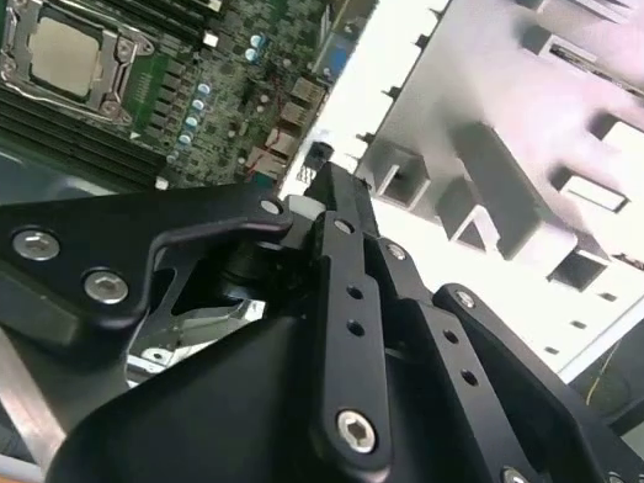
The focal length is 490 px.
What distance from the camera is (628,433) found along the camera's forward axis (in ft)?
6.254

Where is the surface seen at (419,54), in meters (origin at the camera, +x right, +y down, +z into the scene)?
(0.067, -0.129, 0.332)

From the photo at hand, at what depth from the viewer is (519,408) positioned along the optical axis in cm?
10.6

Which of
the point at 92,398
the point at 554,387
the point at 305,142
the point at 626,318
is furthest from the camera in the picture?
the point at 626,318

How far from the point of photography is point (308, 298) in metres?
0.100

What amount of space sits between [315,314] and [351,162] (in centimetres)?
30.3

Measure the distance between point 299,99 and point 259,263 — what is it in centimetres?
23.0

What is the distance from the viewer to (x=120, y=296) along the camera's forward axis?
0.073 metres

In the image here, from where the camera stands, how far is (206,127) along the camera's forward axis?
0.346 meters

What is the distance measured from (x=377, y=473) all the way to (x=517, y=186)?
252 millimetres

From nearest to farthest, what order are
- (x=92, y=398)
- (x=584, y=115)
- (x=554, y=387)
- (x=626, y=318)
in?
(x=92, y=398), (x=554, y=387), (x=584, y=115), (x=626, y=318)

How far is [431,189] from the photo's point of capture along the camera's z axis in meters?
0.389

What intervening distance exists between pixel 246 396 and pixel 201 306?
0.138ft

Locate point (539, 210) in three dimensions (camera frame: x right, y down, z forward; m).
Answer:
(0.112, -0.016, 0.253)

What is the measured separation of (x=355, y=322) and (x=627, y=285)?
45.5 centimetres

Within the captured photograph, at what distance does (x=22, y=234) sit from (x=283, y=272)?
58 mm

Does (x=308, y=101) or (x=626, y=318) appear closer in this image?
(x=308, y=101)

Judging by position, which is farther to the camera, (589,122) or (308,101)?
(589,122)

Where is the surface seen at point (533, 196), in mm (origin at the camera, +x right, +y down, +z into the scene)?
(115, -25, 267)

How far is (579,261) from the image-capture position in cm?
40.6

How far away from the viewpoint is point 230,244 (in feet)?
0.357

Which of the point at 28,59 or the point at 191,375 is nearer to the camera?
the point at 191,375

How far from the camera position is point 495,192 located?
0.301 meters
